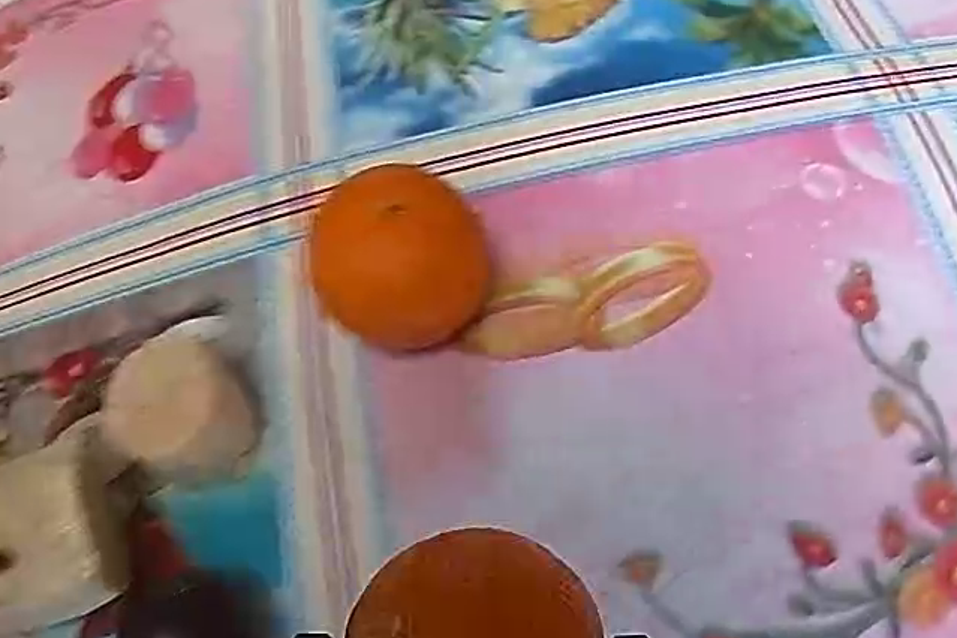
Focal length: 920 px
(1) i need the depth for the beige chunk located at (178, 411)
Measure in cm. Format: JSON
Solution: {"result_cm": 16.7}
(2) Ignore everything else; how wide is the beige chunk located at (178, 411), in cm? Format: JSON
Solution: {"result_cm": 3.1}
